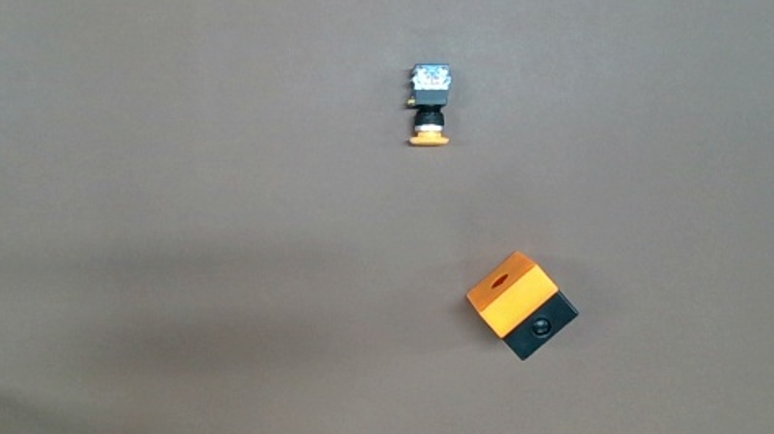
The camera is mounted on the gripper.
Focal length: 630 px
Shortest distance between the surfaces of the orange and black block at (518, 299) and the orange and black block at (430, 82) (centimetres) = 12.9
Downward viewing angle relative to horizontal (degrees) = 82
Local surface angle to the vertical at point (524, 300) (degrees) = 87
